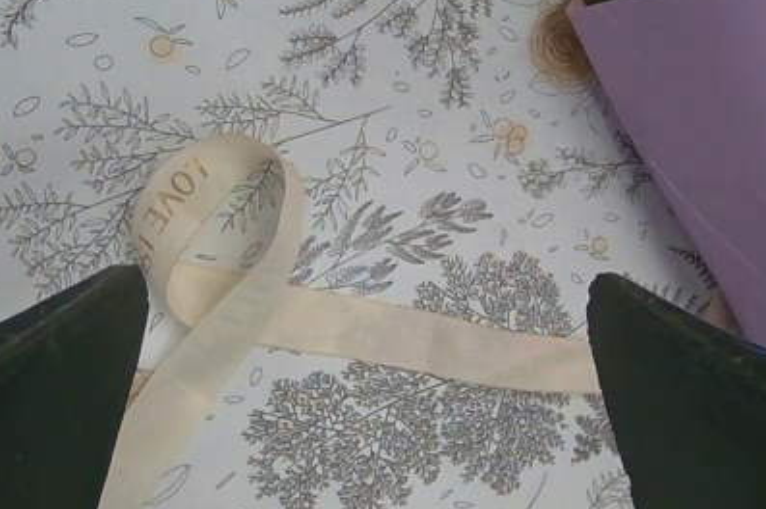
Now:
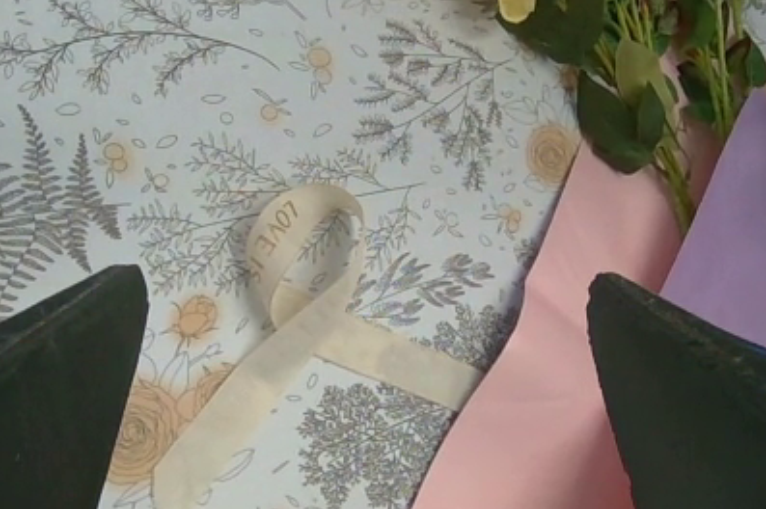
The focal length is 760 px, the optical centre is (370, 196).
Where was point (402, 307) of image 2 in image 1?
[368, 271]
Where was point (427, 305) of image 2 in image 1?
[402, 264]
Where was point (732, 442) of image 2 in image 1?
on the gripper
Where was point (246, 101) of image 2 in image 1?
[127, 35]
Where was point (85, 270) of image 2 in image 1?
out of view
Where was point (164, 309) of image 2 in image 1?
hidden
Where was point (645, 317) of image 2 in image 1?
on the gripper
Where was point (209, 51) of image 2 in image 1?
out of view
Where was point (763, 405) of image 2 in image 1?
on the gripper
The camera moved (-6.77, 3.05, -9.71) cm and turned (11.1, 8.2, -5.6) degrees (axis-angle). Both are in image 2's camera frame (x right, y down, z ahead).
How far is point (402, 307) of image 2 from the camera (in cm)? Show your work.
Match in image 1: (368, 271)
Lens distortion: small
Corrected for the turn = (368, 271) rotated by (-11.1, -8.2, 5.6) degrees = (241, 420)
Shift in x = 241 − 402 = -161 px
Pixels from centre = 241 − 370 = -129 px
Depth = (focal length × move right − pixels from centre × move ahead) ÷ shift = (760 × (-6.77) − (-129) × (-9.71)) ÷ (-161) = (-5145.2 − 1252.59) ÷ (-161) = -6397.79 ÷ (-161) = 39.7 cm
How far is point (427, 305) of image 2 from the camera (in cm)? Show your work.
Match in image 1: (402, 264)
Lens distortion: small
Corrected for the turn = (402, 264) rotated by (-11.1, -8.2, 5.6) degrees = (277, 415)
Shift in x = 277 − 427 = -150 px
Pixels from centre = 277 − 370 = -93 px
Depth = (focal length × move right − pixels from centre × move ahead) ÷ shift = (760 × (-6.77) − (-93) × (-9.71)) ÷ (-150) = (-5145.2 − 903.03) ÷ (-150) = -6048.23 ÷ (-150) = 40.3 cm
